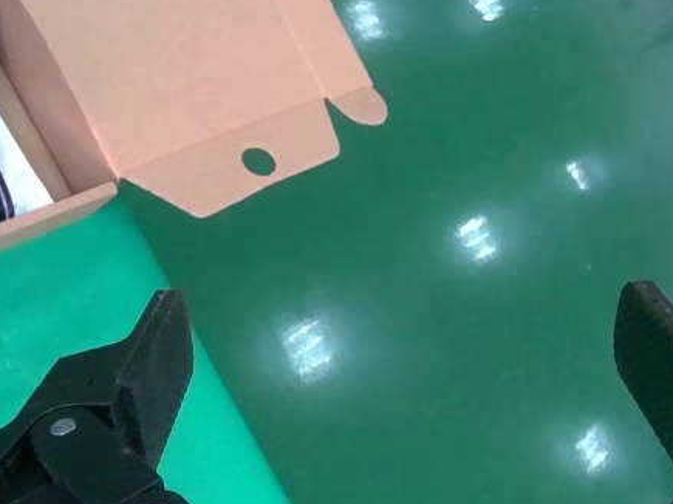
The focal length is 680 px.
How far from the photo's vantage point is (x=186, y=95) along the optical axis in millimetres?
431

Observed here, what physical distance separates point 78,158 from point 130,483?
350 millimetres

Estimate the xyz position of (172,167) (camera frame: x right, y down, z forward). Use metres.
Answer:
(-0.098, -0.051, 0.413)

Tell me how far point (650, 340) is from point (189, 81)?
0.365m

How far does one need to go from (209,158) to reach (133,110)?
0.174 ft

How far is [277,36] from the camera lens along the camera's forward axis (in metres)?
0.492

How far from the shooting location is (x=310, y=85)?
1.645 feet

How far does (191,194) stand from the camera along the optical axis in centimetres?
41.6

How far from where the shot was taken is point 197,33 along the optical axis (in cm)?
44.9

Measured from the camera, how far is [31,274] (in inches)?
15.78

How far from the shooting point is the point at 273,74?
0.480 meters

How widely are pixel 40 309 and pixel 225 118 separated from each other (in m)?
0.164

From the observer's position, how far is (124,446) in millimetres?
95

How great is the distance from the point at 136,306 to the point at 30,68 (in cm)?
15.5

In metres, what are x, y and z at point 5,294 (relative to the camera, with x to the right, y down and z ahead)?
(-0.187, 0.024, 0.388)

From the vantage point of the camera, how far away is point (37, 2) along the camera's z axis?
389 mm

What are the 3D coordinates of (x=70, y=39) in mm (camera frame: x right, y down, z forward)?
(-152, -122, 393)

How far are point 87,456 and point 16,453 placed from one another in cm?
1.4
